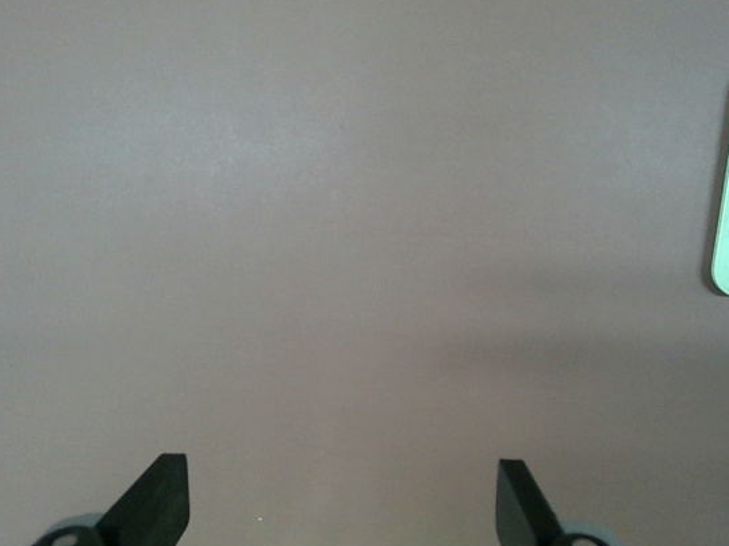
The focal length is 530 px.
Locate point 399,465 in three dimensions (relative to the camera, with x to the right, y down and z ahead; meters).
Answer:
(0.045, 0.244, 0.653)

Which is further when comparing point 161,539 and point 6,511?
point 6,511

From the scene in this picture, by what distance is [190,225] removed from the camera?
0.629 m

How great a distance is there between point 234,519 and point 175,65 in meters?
0.564

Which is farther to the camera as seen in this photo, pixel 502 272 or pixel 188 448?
pixel 188 448

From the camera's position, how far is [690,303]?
24.17 inches

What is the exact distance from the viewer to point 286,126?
2.003 feet

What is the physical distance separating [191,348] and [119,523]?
0.556 m

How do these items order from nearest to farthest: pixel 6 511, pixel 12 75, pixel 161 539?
pixel 161 539, pixel 12 75, pixel 6 511

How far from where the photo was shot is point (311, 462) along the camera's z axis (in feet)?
2.159

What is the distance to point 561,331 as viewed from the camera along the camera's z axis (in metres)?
0.625

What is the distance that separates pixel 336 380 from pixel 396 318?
4.26 inches

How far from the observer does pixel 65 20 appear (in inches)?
23.88

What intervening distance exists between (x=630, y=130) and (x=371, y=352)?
1.300 feet

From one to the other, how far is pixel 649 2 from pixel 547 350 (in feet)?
1.338

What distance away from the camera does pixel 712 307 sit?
614 millimetres

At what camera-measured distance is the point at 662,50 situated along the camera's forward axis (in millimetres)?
582

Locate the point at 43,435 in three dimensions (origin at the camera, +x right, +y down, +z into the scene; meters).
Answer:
(-0.412, 0.210, 0.671)

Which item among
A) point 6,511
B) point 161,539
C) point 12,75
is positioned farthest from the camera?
point 6,511

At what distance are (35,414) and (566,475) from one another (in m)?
0.679

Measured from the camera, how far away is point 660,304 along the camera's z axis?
61.6 centimetres

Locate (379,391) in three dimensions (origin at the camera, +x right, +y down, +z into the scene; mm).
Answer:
(19, 146, 643)
